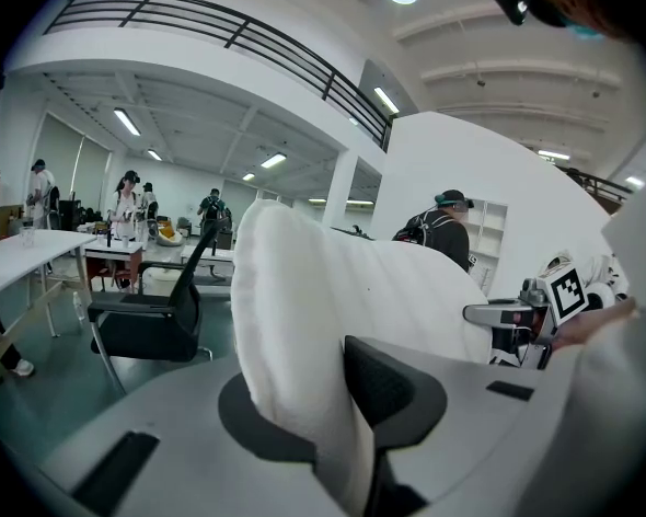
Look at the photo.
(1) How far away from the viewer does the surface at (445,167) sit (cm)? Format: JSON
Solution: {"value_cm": 185.6}
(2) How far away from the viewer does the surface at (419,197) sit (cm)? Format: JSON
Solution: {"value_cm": 217.7}
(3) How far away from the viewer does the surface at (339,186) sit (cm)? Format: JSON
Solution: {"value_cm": 234.4}
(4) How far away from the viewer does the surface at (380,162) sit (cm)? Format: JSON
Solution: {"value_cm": 268.6}
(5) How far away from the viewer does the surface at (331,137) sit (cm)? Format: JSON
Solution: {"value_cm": 199.1}
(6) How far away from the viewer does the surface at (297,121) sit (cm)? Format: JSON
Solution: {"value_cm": 174.4}
